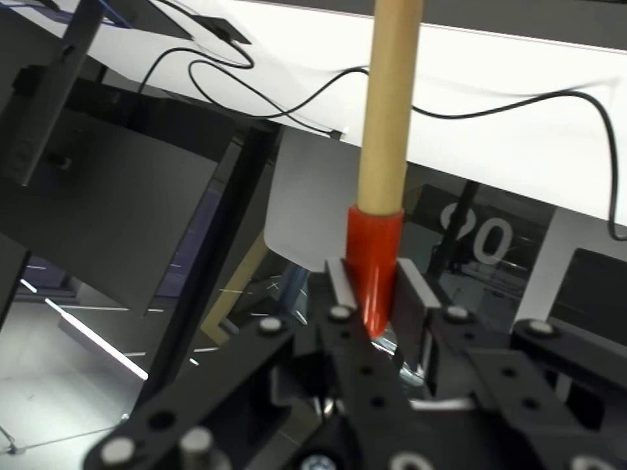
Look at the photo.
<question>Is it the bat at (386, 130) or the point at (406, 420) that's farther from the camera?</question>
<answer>the bat at (386, 130)</answer>
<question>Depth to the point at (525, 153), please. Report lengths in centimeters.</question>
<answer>80.3 centimeters</answer>
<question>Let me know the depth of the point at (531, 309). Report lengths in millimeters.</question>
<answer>1399 millimeters</answer>
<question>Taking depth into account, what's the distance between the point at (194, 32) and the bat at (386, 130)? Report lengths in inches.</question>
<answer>32.3 inches</answer>
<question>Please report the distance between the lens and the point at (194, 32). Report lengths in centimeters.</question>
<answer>86.0 centimeters</answer>
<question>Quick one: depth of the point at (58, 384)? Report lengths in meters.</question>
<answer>4.336 meters</answer>
